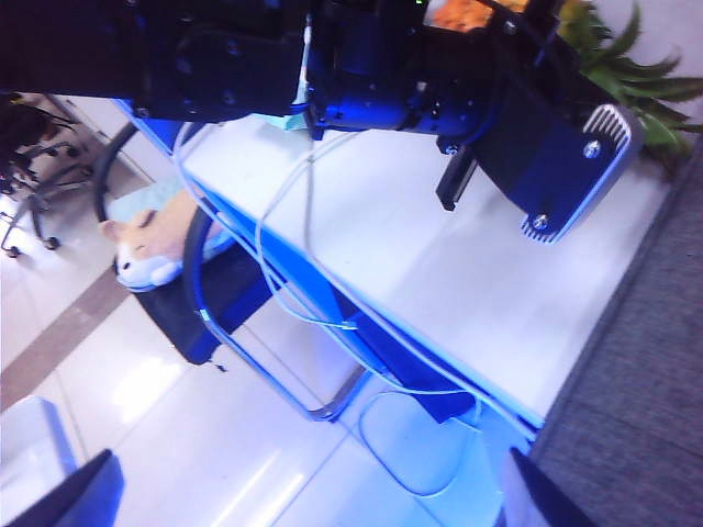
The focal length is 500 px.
distance camera to pixel (209, 445) - 141.0 cm
distance camera to pixel (45, 306) - 215.8 cm
distance camera to pixel (299, 18) - 21.0 cm
